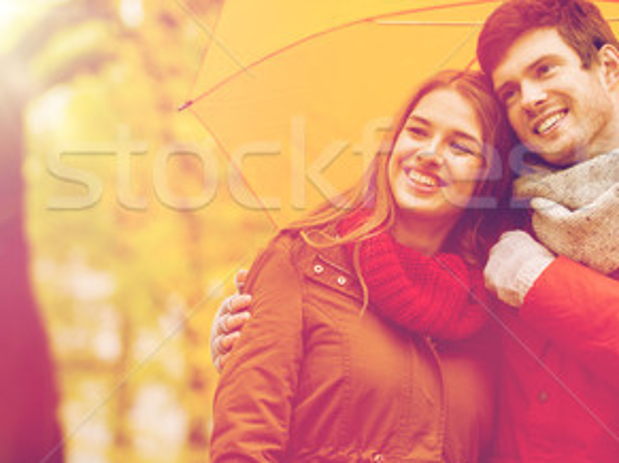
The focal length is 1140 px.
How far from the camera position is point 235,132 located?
3.55 metres

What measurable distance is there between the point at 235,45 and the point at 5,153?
5297mm

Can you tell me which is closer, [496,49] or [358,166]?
[496,49]

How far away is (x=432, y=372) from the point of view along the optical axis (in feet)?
8.97

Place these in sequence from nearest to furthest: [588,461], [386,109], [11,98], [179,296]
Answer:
[588,461]
[386,109]
[11,98]
[179,296]

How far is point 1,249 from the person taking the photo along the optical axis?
331 inches

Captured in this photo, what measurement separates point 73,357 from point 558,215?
19323 mm

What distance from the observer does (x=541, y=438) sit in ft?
8.74

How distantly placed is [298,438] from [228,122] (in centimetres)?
125

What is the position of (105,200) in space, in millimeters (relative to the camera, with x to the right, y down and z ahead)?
(-2638, -403, 14797)

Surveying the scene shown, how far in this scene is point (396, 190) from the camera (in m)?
2.87

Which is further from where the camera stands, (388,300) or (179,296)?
(179,296)

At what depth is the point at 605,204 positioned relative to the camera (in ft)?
8.39

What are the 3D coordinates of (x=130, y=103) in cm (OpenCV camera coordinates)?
(-137, -99, 872)

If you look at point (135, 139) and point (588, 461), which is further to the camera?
point (135, 139)

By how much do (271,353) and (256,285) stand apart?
193mm

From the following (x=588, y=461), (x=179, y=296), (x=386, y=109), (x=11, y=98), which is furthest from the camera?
(x=179, y=296)

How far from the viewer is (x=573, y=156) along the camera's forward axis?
2.80 m

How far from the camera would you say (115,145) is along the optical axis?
31.3 ft

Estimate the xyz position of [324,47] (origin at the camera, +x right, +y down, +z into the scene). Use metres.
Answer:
(0.05, -0.56, 3.45)

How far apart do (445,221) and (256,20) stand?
3.08 ft

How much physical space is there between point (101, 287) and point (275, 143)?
65.8 ft

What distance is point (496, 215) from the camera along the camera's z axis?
2967mm
